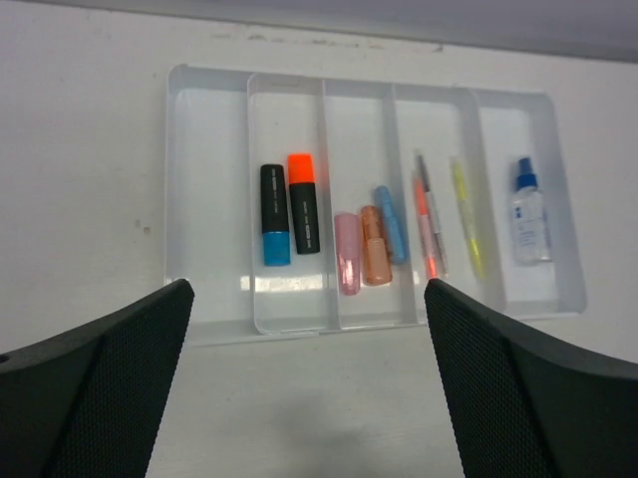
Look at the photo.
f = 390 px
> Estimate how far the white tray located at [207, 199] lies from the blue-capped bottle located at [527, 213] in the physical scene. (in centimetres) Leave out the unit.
36.2
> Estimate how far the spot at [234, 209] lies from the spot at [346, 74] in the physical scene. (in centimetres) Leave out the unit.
21.2
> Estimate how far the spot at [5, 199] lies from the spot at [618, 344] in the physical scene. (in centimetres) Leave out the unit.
68.7
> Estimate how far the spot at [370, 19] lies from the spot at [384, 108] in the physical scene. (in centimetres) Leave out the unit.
12.4
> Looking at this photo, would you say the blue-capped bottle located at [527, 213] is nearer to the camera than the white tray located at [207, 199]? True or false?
false
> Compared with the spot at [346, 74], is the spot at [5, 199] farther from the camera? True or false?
false
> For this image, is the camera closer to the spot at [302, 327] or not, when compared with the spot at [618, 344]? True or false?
true
